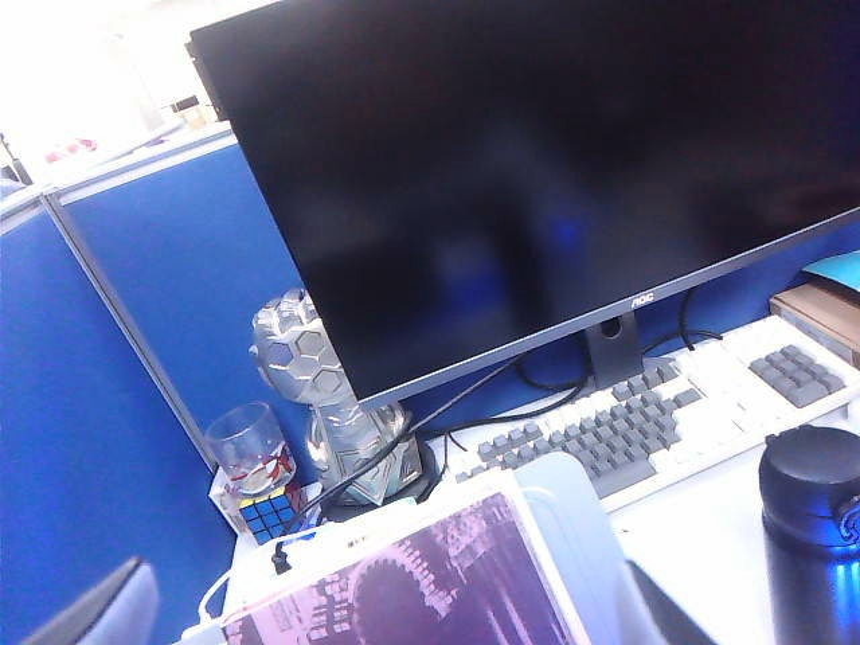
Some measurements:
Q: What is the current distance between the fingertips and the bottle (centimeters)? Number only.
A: 31.6
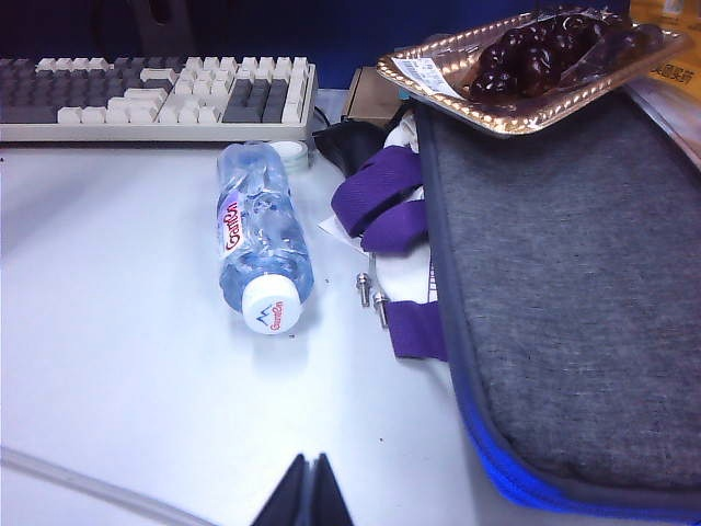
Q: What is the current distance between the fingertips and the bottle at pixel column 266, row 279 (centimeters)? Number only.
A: 17.7
